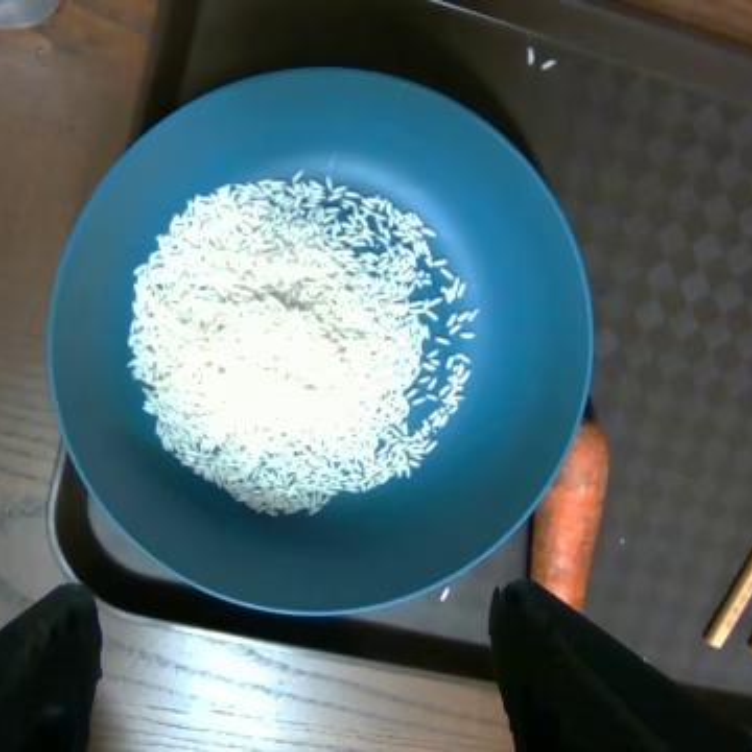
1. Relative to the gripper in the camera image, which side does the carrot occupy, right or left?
right
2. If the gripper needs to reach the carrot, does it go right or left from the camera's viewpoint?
right
